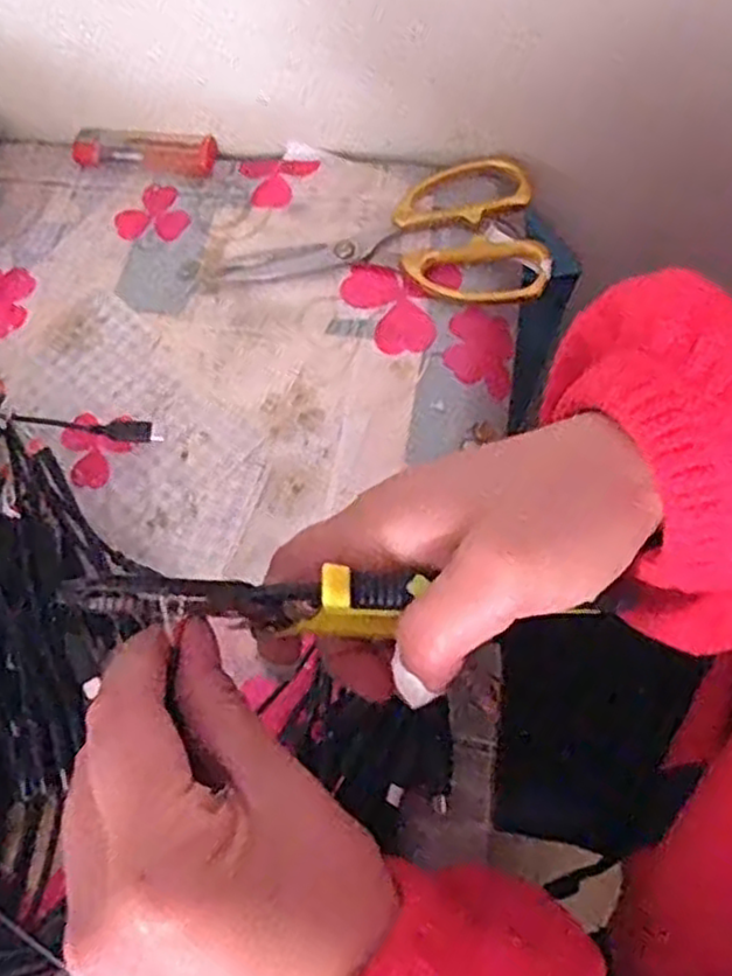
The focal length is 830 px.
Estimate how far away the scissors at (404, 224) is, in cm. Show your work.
Edges: (215, 271), (552, 271)
True size across the line of sight ≈ 18.6 cm
Size in pixels = 552 − 215 = 337 px
Depth = focal length × true size / size in pixels = 830 × 18.6 / 337 = 45.8 cm
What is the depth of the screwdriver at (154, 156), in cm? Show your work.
Edges: (72, 148), (217, 157)
True size across the line of sight ≈ 8.7 cm
Size in pixels = √((217 − 72)² + (157 − 148)²) = 145 px
Depth = focal length × true size / size in pixels = 830 × 8.7 / 145 = 49.8 cm
